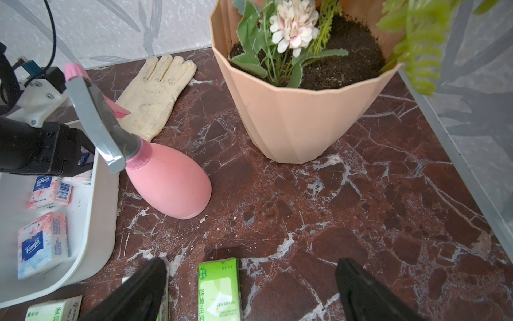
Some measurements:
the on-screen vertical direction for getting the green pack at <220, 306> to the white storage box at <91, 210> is up
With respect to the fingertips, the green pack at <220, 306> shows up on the left side of the frame.
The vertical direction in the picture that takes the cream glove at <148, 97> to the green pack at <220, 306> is down.
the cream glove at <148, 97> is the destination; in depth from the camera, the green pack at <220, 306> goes farther
